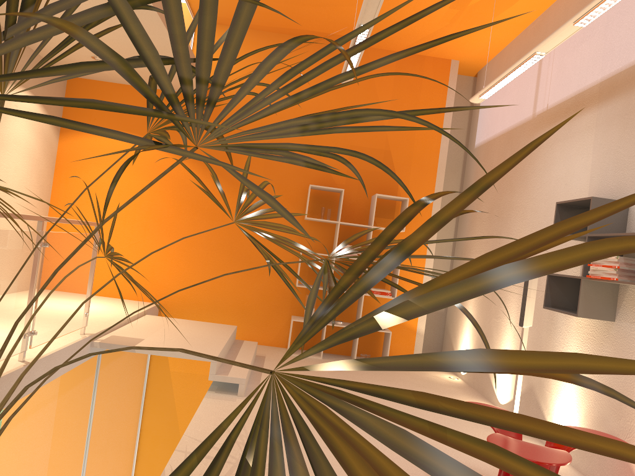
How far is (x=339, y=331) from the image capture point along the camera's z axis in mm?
753

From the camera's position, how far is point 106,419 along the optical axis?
5.26 m

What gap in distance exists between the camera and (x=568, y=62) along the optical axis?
4710mm

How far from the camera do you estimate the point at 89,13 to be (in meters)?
0.84

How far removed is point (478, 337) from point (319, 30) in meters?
3.99

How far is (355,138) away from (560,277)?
346 cm

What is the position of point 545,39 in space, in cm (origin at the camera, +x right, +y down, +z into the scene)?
(150, -130, 361)

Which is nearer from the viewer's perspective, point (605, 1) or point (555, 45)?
point (605, 1)

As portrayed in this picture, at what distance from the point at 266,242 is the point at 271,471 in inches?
243

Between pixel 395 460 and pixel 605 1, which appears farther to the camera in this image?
pixel 395 460

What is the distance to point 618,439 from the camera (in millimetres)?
3041

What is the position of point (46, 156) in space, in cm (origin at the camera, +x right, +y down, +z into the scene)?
(-315, -95, 641)

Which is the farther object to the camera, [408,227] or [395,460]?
[408,227]

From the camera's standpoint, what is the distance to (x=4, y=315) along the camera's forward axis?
9.96 feet

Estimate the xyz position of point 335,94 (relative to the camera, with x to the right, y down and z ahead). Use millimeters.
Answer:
(228, -1786, 6841)

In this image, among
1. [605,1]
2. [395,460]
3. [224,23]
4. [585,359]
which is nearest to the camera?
[585,359]

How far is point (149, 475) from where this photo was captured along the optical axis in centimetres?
668

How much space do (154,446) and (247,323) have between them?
1.86m

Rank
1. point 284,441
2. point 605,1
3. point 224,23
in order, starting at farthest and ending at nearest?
1. point 224,23
2. point 605,1
3. point 284,441

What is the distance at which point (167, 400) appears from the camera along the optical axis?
670 cm

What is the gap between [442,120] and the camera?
6.91 meters

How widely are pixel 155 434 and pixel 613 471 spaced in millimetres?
5113

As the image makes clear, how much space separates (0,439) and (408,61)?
5.84 metres
